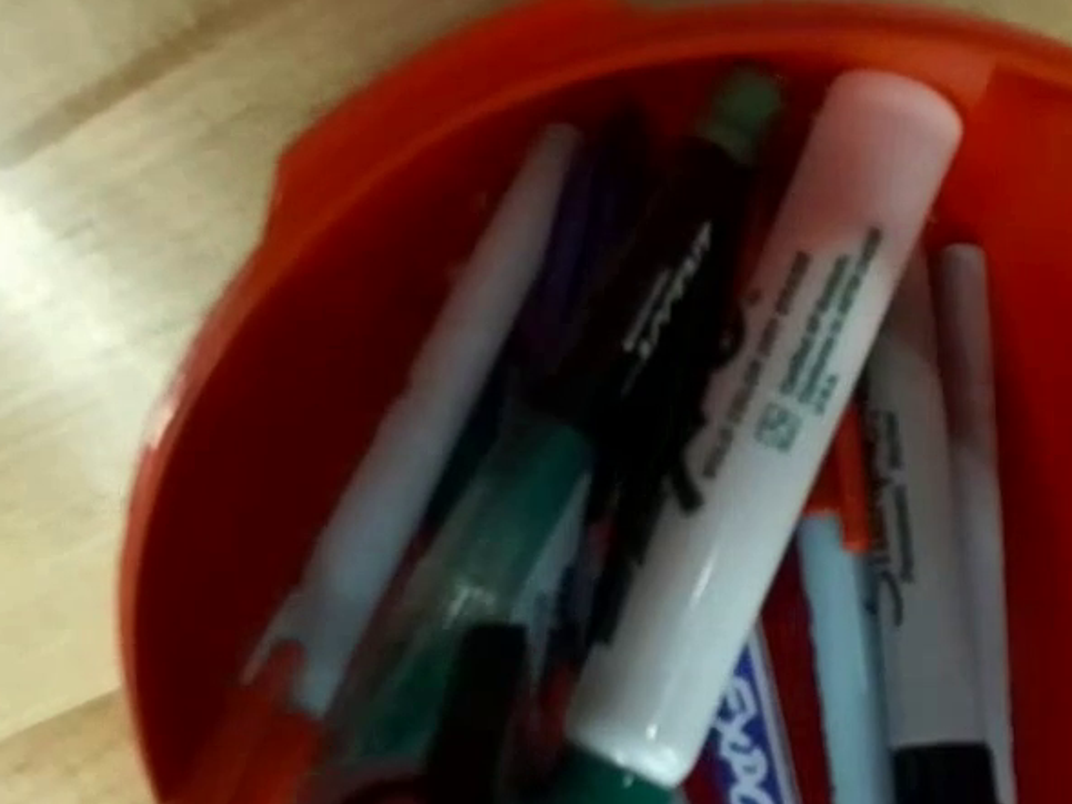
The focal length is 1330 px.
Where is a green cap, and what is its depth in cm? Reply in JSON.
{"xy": [747, 102], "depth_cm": 16.6}
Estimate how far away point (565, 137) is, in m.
0.172
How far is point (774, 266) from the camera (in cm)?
15.8
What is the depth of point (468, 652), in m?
0.144
